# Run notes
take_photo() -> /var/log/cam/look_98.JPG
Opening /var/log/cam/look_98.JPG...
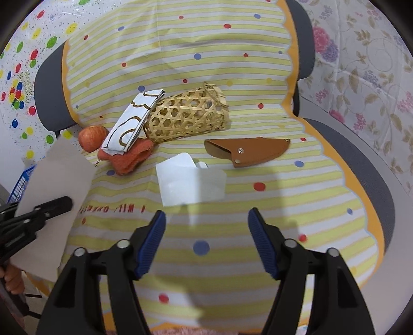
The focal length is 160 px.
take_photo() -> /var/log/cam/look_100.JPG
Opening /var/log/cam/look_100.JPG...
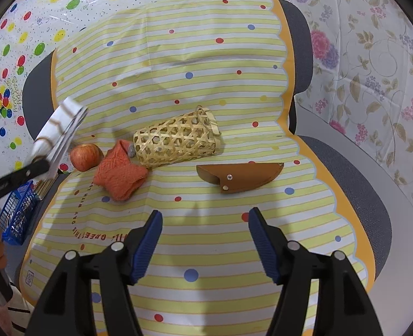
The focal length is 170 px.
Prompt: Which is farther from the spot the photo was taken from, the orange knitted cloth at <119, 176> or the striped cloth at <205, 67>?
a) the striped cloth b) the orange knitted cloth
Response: a

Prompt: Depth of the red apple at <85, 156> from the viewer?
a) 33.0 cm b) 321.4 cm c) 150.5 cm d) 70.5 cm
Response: a

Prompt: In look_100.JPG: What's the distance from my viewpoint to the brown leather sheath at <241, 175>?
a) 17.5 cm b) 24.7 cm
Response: b

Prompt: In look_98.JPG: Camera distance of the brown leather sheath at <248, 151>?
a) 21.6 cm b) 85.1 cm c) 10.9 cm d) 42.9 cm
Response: a

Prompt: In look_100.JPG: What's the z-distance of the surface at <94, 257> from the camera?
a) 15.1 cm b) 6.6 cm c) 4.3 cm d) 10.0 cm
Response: b

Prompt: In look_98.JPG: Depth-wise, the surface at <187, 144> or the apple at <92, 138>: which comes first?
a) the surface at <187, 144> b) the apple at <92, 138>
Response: a

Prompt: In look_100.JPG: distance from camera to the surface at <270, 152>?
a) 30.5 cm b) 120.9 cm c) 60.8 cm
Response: a

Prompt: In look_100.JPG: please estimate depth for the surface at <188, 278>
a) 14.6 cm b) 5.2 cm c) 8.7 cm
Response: a

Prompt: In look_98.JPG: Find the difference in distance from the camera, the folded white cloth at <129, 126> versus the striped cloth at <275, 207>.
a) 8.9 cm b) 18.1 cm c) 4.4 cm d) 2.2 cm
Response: c

